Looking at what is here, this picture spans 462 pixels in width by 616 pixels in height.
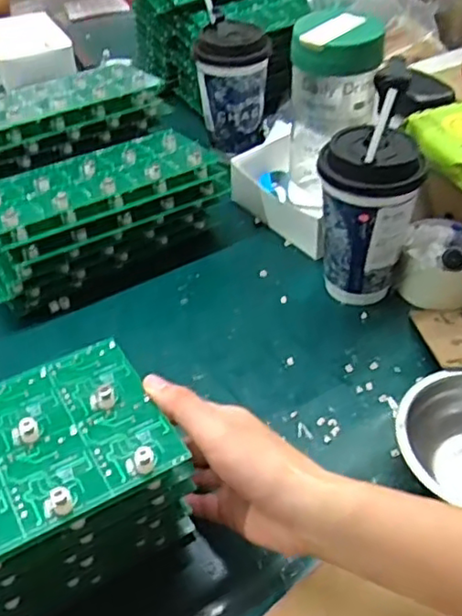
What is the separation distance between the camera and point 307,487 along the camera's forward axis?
1.095ft

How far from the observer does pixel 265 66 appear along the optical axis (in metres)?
0.768

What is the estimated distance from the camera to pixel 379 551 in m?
0.320

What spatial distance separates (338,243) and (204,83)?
0.312 m

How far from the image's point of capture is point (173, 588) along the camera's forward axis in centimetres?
42.7

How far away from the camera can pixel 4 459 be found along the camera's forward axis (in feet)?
1.137

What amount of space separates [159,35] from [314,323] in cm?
56.7

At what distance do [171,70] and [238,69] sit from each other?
0.829 feet

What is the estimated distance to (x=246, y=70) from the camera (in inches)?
29.82

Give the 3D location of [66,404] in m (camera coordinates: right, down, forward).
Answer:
(-0.096, 0.056, 0.375)

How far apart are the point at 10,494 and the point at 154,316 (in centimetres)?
30.2

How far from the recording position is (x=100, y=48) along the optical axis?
1136 millimetres

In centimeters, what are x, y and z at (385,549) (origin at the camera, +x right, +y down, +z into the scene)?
(7.6, 11.9, 31.8)

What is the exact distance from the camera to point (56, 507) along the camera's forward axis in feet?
1.042

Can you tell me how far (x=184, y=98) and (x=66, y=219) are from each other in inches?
17.57

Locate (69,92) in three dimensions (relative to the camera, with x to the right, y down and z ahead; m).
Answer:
(-0.176, -0.234, 0.702)

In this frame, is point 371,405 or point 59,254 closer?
point 371,405

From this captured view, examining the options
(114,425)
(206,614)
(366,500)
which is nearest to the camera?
(366,500)

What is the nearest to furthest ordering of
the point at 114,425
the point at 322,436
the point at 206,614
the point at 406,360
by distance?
the point at 114,425 → the point at 206,614 → the point at 322,436 → the point at 406,360

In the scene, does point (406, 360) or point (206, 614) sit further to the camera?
point (406, 360)

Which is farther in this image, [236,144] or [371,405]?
[236,144]

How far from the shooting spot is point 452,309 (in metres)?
0.605

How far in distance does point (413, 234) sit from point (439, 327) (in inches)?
4.05
